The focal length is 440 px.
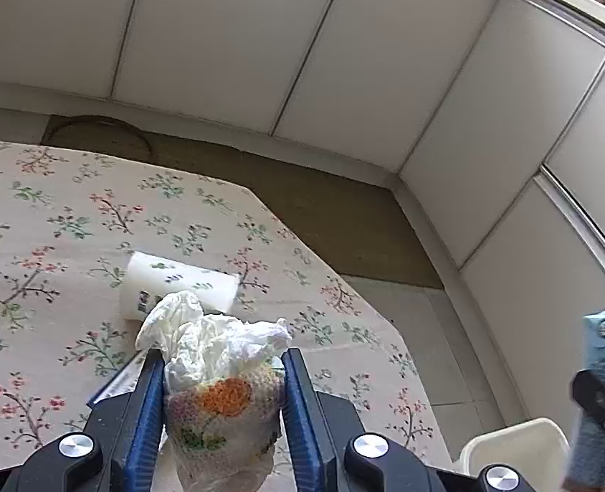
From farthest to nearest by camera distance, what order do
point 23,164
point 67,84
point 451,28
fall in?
point 451,28 > point 67,84 > point 23,164

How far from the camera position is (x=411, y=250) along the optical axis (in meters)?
1.144

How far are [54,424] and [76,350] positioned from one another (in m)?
0.064

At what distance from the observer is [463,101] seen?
41.06 inches

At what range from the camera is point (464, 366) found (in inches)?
35.88

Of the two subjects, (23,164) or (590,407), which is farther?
(23,164)

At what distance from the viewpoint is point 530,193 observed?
839 millimetres

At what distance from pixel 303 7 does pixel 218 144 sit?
0.408 meters

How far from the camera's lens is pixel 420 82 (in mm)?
1063

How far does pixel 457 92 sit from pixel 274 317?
3.012ft

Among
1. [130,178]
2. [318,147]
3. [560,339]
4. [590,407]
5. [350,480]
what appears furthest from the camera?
[318,147]

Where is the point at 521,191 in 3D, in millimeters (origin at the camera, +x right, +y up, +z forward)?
(472, 116, 861)

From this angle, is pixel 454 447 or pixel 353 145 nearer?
pixel 454 447

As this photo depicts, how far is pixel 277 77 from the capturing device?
0.971m

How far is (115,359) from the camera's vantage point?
0.991 ft

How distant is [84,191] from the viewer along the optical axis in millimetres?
395

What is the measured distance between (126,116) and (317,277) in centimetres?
71.5

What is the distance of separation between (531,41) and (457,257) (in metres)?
0.543

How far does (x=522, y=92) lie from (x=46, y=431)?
103.4 centimetres

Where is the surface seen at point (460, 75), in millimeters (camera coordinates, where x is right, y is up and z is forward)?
(430, 442, 1058)

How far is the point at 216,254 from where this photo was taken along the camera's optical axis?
1.402 feet

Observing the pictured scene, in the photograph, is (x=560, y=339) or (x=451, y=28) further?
(x=451, y=28)

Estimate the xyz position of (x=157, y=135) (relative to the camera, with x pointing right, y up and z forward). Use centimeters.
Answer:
(-34.6, 27.2, 101.1)
